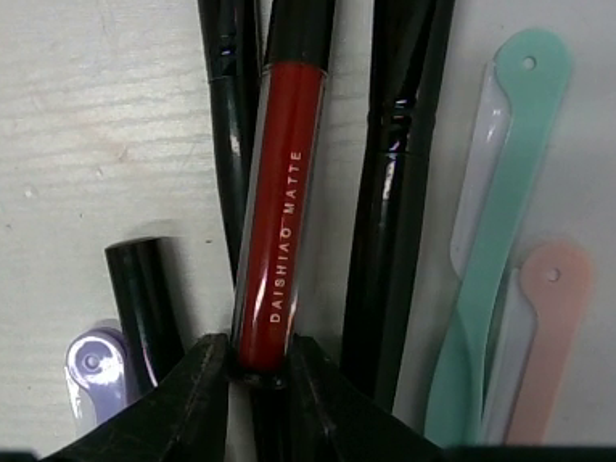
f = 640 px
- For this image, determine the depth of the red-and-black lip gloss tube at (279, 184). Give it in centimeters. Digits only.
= 13.3
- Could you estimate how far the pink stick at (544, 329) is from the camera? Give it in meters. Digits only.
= 0.145
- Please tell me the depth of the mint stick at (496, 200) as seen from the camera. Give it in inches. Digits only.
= 5.6
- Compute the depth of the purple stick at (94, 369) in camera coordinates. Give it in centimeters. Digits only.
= 15.1
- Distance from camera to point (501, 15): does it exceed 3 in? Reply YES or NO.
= YES
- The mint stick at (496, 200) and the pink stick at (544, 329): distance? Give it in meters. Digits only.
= 0.031
